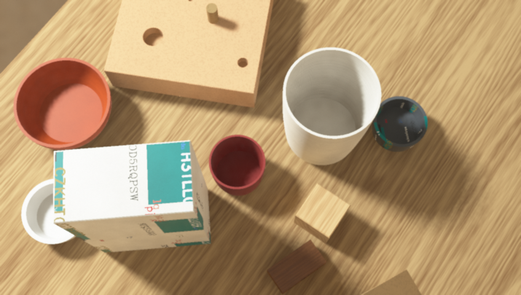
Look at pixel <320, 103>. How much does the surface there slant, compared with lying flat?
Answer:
Approx. 0°
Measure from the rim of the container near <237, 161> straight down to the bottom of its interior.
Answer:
Approx. 0.04m
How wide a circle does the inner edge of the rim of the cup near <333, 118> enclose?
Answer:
Approx. 0.08m
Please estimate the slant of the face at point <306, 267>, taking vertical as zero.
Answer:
Approx. 90°
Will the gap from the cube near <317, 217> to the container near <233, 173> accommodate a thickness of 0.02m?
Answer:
Yes
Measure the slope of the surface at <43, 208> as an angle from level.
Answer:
Approx. 0°
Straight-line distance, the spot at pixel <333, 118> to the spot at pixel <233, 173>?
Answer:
Approx. 0.12m
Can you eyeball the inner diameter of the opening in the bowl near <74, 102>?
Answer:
Approx. 0.09m
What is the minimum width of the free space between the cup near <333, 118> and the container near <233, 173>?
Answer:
Approx. 0.03m
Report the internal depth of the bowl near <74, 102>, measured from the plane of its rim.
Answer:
Approx. 0.03m
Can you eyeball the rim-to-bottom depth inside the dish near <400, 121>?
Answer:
Approx. 0.02m
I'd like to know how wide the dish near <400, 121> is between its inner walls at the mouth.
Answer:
Approx. 0.05m
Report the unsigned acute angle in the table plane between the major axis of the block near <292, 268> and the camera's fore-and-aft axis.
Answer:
Approx. 56°
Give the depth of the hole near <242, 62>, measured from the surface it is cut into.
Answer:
Approx. 0.01m
